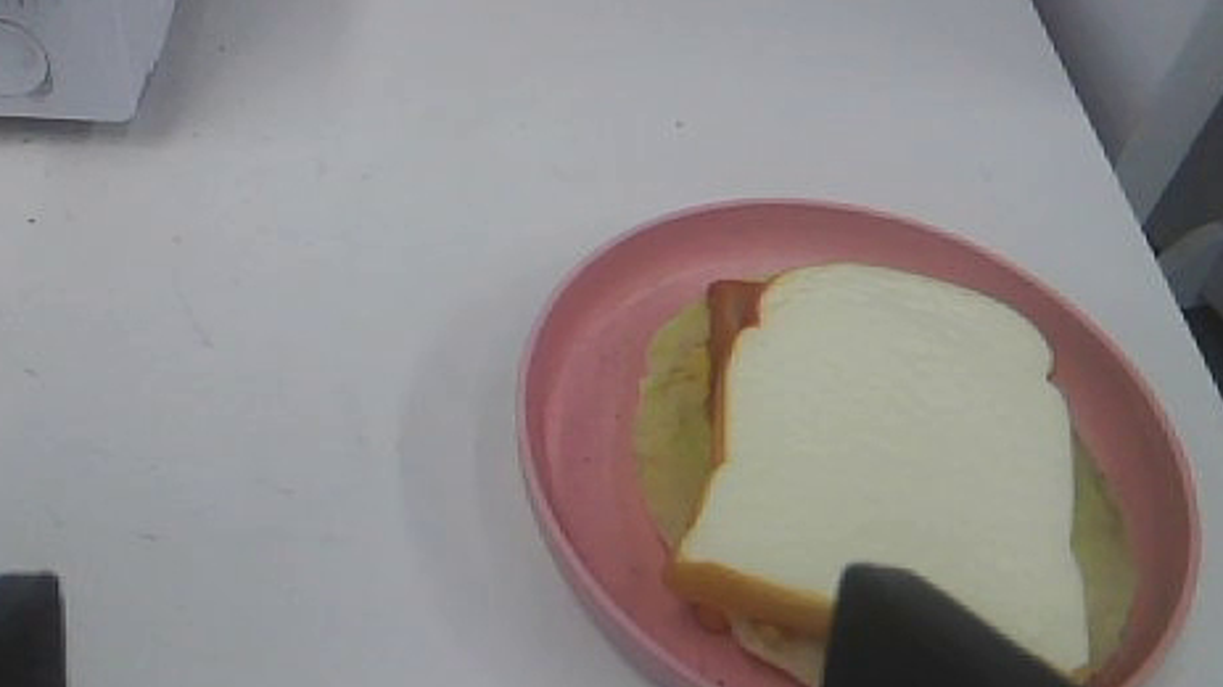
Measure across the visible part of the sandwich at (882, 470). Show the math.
Physical size ~ 12.6 cm
Opposite edges: (642, 483), (1080, 461)
Size in the image = sqrt((1080 - 642)**2 + (483 - 461)**2) = 439 px
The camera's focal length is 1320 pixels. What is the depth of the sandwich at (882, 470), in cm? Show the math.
Distance from the camera = focal length * physical size / size in the image = 1320 * 12.6 / 439 = 37.9 cm
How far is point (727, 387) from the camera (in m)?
0.398
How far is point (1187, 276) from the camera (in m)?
1.369
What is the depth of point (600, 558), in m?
0.406
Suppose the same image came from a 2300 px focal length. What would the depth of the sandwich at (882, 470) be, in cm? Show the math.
Distance from the camera = focal length * physical size / size in the image = 2300 * 12.6 / 439 = 66.0 cm
